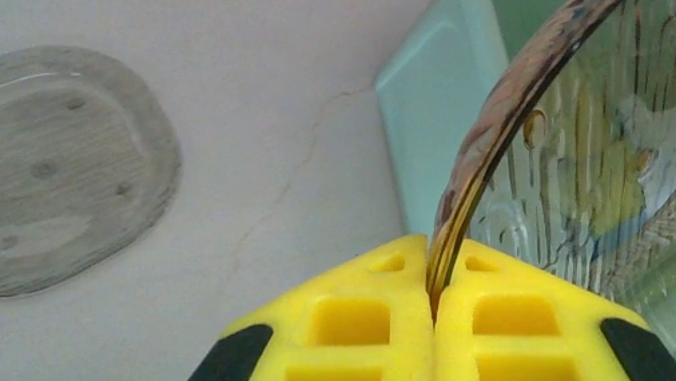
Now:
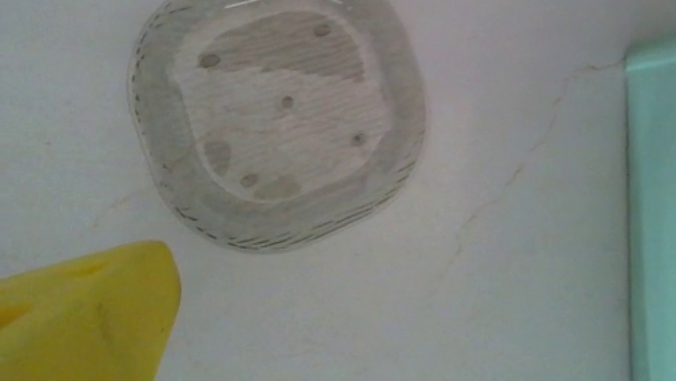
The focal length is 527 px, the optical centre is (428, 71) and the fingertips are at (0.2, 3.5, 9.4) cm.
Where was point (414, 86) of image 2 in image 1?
[166, 133]
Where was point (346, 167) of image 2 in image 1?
[112, 213]
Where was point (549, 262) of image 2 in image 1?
[332, 260]
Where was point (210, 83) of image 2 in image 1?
out of view
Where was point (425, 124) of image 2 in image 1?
[180, 162]
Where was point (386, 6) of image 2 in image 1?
[130, 73]
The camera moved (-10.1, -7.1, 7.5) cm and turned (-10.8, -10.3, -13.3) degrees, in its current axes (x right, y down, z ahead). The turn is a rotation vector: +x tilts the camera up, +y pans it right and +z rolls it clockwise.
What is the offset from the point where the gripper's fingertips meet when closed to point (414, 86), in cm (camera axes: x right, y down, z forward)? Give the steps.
In image 1: (166, 133)
Lens distortion: small
Corrected for the turn = (166, 133) rotated by (10.8, 10.3, 13.3) degrees = (278, -14)
Disparity in x = 278 - 414 = -136 px
Pixels from centre = 278 - 428 = -150 px
Depth = (focal length * move right - pixels from centre * move ahead) / disparity = (527 * (-10.1) - (-150) * 7.5) / (-136) = (-5322.7 - (-1125)) / (-136) = -4197.7 / (-136) = 30.9 cm
Right of the camera = (x - centre x) * depth / focal length = (414 - 428) * 30.9 / 527 = -0.8 cm
Down from the camera = (y - centre y) * depth / focal length = (86 - 71) * 30.9 / 527 = 0.9 cm
Offset = (right, down, depth) - fingertips = (-0.8, 0.9, 30.9) - (0.2, 3.5, 9.4) = (-1.0, -2.6, 21.5) cm
Would closing now pinch that exact spot? no
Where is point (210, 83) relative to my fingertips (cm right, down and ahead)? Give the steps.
In image 1: out of view, so can't triangulate
Depth by eye: about 27.3 cm
Right of the camera = (x - centre x) * depth / focal length = (210 - 428) * 27.3 / 527 = -11.3 cm
Down from the camera = (y - centre y) * depth / focal length = (83 - 71) * 27.3 / 527 = 0.6 cm
Offset = (right, down, depth) - fingertips = (-11.3, 0.6, 27.3) - (0.2, 3.5, 9.4) = (-11.5, -2.9, 17.9) cm
Would closing now pinch that exact spot? no
